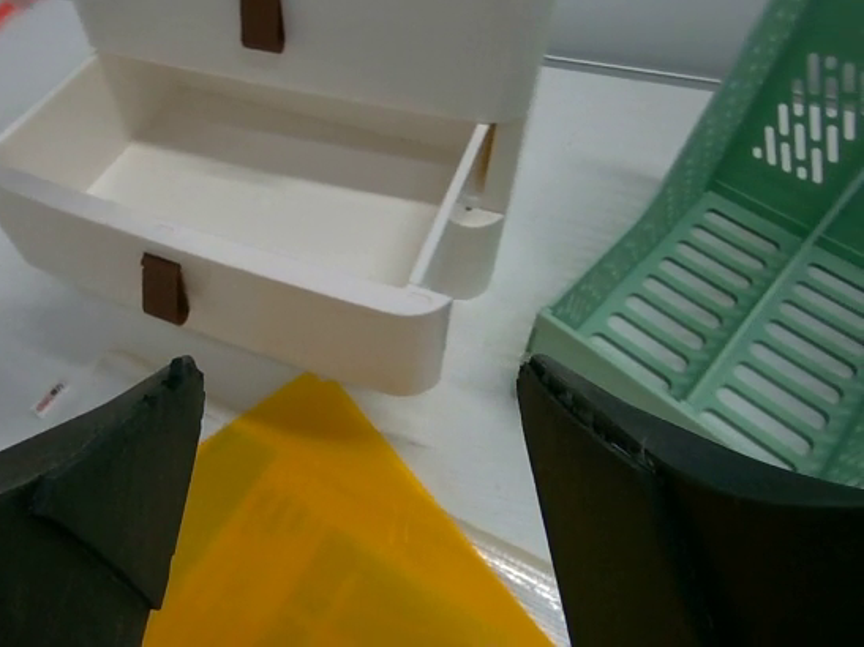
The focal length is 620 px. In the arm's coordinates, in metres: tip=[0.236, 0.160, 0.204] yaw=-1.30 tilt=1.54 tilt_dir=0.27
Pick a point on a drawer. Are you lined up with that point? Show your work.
Drawer: pixel (266, 182)
Where the gripper would land if it went straight down: (375, 592)
Error right in the picture ≈ -0.063 m
Error up in the picture ≈ 0.220 m
Picture right, in the arm's axes = (cos(yaw), sin(yaw)) = (cos(-1.30), sin(-1.30)) = (0.267, -0.964)
Picture up, in the arm's axes = (-sin(yaw), cos(yaw)) = (0.964, 0.267)
Move = error right × picture right + error up × picture up = -0.063 × (0.267, -0.964) + 0.220 × (0.964, 0.267) = (0.195, 0.119) m
Goal = tip + move = (0.236, 0.160) + (0.195, 0.119) = (0.431, 0.279) m
Length of the move = √(0.195² + 0.119²) = 0.228 m
Lined up (within 0.02 m)? 0.228 ≥ 0.02, so no
